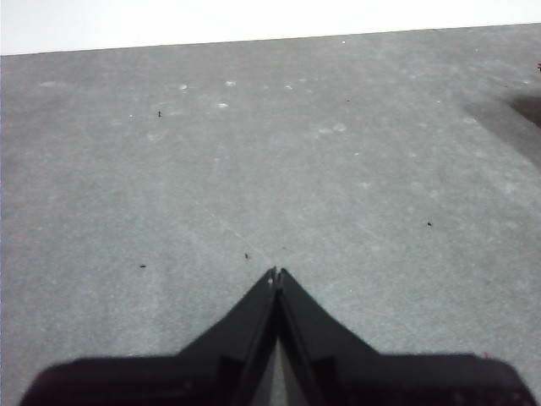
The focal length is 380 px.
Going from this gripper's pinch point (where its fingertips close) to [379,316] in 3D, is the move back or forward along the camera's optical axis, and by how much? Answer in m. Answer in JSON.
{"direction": "forward", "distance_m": 0.105}

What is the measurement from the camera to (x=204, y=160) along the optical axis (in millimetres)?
381

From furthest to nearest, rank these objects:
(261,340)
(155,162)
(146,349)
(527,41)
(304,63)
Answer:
(527,41) → (304,63) → (155,162) → (146,349) → (261,340)

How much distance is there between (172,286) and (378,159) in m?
0.234

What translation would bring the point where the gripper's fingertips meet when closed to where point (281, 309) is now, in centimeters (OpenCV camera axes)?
(0.1, 0.2, -2.7)

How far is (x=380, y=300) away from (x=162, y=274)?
14.7cm

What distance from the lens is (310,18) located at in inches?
27.83

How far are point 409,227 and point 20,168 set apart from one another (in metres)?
0.357

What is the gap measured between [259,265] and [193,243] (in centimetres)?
5.4

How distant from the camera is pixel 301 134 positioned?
1.387ft

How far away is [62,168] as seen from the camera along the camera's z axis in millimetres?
367

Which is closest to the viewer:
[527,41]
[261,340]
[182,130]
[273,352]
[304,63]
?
[261,340]

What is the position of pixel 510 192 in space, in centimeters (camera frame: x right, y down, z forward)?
(20.5, -1.0, 33.9)

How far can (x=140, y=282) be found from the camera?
10.16 inches

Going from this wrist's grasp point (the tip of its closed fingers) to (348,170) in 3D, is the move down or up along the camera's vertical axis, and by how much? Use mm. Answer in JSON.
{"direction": "up", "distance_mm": 59}

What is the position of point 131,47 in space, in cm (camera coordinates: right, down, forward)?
(-25.1, -26.9, 66.5)

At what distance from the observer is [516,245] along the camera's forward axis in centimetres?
28.7

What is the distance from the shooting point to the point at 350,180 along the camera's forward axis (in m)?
0.353

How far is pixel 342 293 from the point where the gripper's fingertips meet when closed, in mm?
130

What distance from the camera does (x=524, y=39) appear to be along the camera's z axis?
2.332ft

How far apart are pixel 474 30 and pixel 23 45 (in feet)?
2.675

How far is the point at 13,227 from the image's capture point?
30.1cm

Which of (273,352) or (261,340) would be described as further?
(273,352)

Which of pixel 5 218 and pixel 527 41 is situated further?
pixel 527 41

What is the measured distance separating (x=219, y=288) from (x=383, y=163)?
209mm

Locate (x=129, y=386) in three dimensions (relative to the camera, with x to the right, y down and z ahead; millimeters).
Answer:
(-20, 25, 52)

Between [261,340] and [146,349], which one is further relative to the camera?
[146,349]
